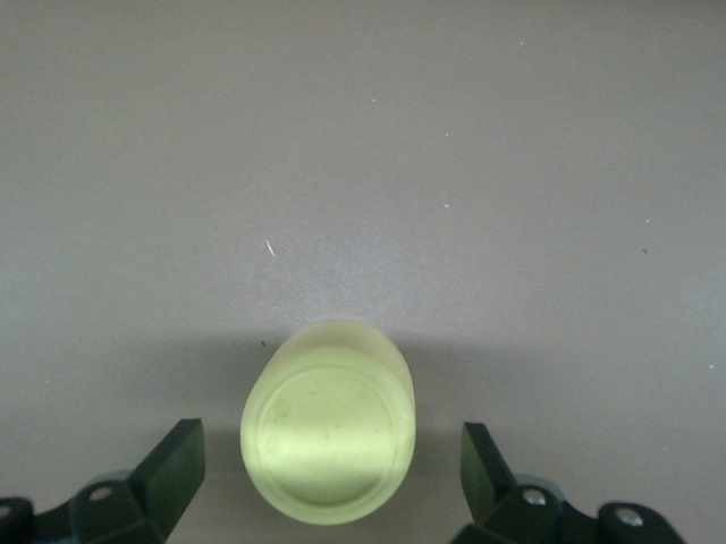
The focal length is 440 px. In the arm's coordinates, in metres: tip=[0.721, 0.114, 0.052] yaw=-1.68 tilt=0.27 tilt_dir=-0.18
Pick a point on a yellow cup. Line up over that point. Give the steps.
Yellow cup: pixel (329, 425)
Going straight down, the gripper lands at: (336, 433)
Offset right in the picture ≈ -0.001 m
Offset up in the picture ≈ 0.009 m
Picture right, in the arm's axes = (cos(yaw), sin(yaw)) = (cos(-1.68), sin(-1.68)) = (-0.109, -0.994)
Picture up, in the arm's axes = (-sin(yaw), cos(yaw)) = (0.994, -0.109)
Move = offset right × picture right + offset up × picture up = -0.001 × (-0.109, -0.994) + 0.009 × (0.994, -0.109) = (0.009, 0.000) m
New position = tip + move = (0.721, 0.114) + (0.009, 0.000) = (0.730, 0.114) m
Length of the move = √(0.009² + 0.000²) = 0.009 m
Lined up already (within 0.02 m)? 0.009 < 0.02, so yes
